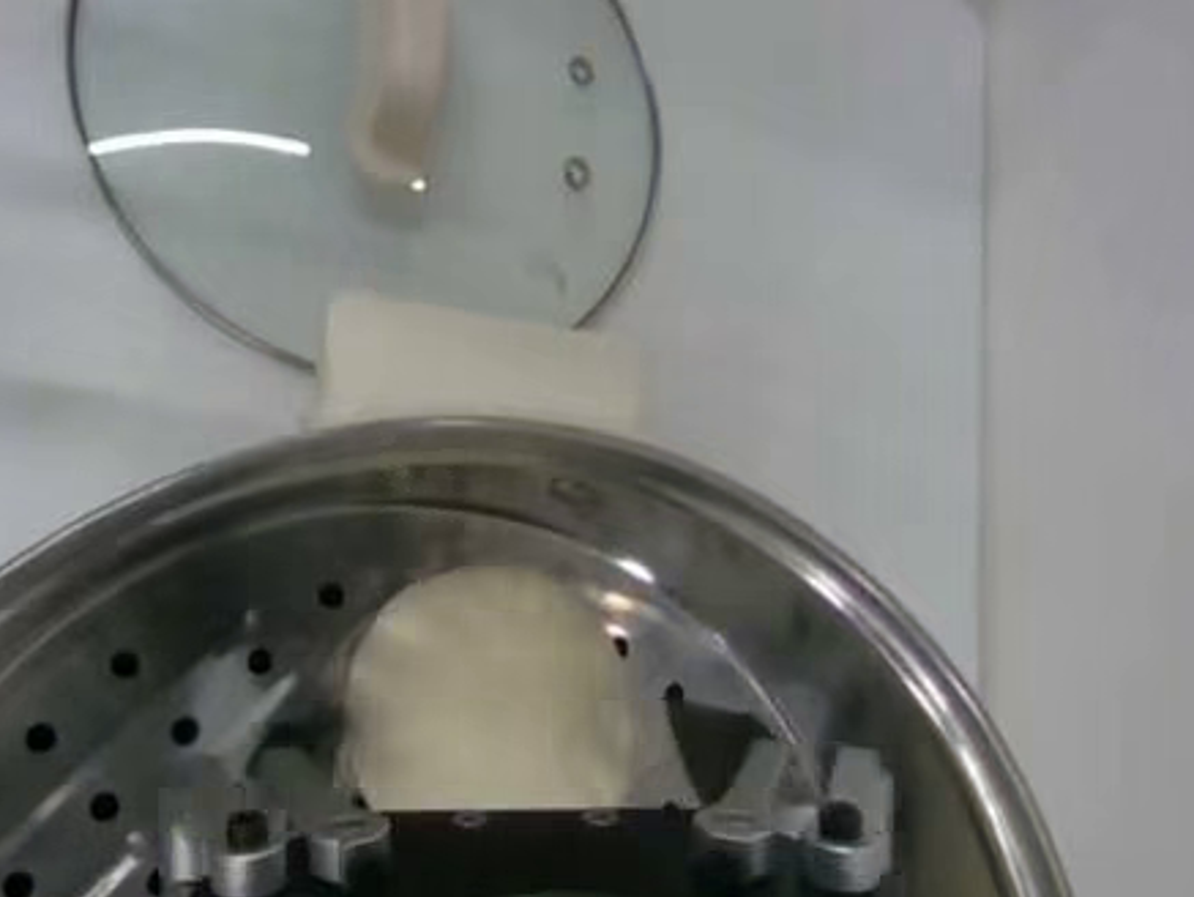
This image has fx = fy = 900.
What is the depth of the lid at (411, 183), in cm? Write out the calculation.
Actual size ~ 26.7 cm
Edges: (102, 183), (654, 183)
Size in pixels = 654 - 102 = 552 px
Depth = focal length * actual size / size in pixels = 900 * 26.7 / 552 = 43.5 cm
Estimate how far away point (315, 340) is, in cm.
40.1
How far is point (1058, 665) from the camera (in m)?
0.456
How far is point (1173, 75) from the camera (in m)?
0.448
